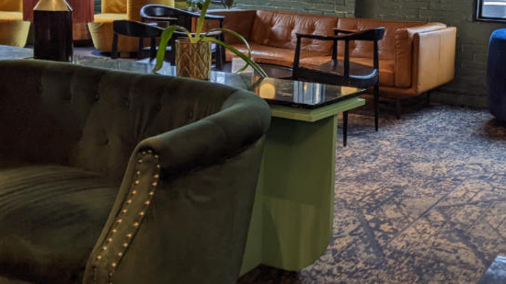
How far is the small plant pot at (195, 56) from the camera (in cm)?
272.9
